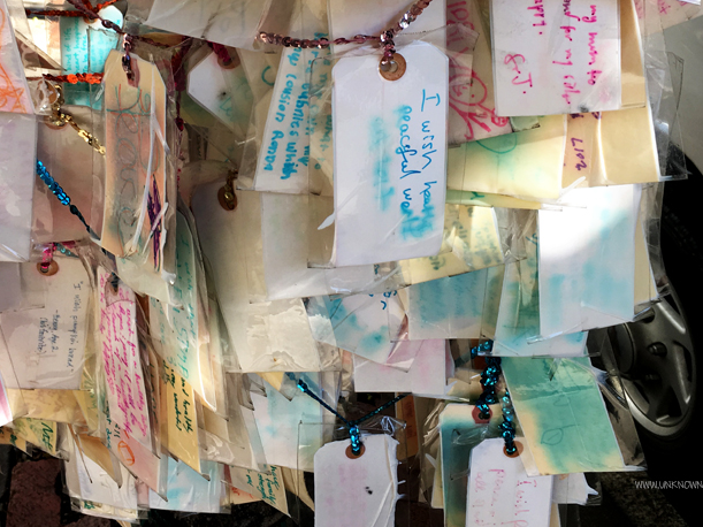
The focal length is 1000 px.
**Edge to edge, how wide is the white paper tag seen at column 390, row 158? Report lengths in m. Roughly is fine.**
0.06 meters

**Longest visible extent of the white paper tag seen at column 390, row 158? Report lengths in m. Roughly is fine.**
0.11 meters

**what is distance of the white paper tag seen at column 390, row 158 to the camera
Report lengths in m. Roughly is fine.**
0.51 meters

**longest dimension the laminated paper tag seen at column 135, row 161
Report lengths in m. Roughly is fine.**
0.12 meters

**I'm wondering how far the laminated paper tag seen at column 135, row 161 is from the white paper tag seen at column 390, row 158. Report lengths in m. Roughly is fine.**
0.15 meters

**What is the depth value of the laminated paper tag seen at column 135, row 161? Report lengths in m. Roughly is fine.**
0.56 meters

